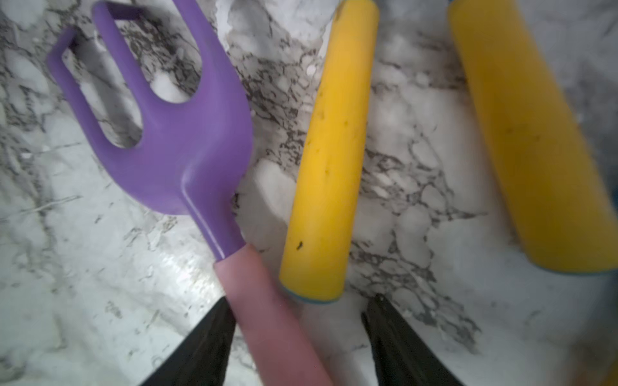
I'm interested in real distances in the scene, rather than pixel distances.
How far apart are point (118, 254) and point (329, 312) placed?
4.23 inches

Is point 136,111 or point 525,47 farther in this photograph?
point 136,111

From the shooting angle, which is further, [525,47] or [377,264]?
[377,264]

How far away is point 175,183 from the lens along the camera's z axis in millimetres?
81

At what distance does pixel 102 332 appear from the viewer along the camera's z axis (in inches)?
4.31

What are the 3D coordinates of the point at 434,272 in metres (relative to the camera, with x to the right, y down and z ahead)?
(0.062, 0.037, 0.100)

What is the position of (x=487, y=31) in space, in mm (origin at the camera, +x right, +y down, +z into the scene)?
(65, -51, 75)

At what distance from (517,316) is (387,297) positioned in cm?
5.8

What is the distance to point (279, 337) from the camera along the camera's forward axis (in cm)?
8.0

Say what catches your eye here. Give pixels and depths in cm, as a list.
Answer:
- purple rake [173,133]: 8.2 cm

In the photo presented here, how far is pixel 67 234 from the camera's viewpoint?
10.9 cm

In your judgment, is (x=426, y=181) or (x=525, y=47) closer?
(x=525, y=47)

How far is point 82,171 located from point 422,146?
164mm

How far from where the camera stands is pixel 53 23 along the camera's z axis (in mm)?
105

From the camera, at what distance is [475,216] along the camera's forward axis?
0.10 meters

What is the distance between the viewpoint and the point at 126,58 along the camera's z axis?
0.08m

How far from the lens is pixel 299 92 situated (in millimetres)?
100

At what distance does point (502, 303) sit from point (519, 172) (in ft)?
0.20
